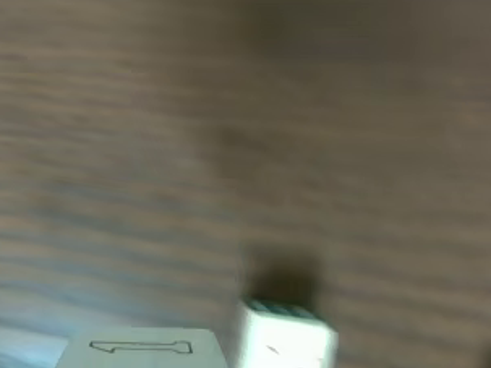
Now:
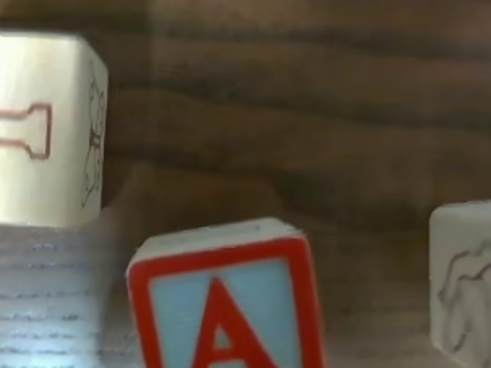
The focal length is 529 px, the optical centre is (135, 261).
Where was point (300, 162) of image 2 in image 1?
[403, 362]
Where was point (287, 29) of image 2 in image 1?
[403, 299]
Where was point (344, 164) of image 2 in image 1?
[425, 365]
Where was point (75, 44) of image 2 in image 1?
[328, 328]
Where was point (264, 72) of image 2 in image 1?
[390, 317]
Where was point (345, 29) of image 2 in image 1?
[432, 302]
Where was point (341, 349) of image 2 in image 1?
out of view
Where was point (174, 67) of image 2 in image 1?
[344, 310]
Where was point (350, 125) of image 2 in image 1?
[430, 347]
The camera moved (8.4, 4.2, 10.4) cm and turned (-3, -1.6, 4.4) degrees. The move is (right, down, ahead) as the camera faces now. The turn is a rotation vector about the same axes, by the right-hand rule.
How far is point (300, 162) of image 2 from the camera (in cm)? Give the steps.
Same point in image 1: (403, 362)
Lens distortion: small
Without the rotation = (403, 362) rotated by (3, 1.6, -4.4) degrees = (426, 313)
Disparity in y = 313 − 162 = 151 px
Pixels from centre = 313 − 261 = 52 px
Depth = (focal length × move down − pixels from centre × move ahead) ÷ disparity = (529 × 4.2 − 52 × 10.4) ÷ 151 = (2221.8 − 540.8) ÷ 151 = 1681 ÷ 151 = 11.1 cm
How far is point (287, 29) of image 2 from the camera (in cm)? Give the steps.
Same point in image 1: (403, 299)
Lens distortion: small
Without the rotation = (403, 299) rotated by (3, 1.6, -4.4) degrees = (423, 250)
Disparity in y = 250 − 29 = 221 px
Pixels from centre = 250 − 261 = -11 px
Depth = (focal length × move down − pixels from centre × move ahead) ÷ disparity = (529 × 4.2 − (-11) × 10.4) ÷ 221 = (2221.8 − (-114.4)) ÷ 221 = 2336.2 ÷ 221 = 10.6 cm
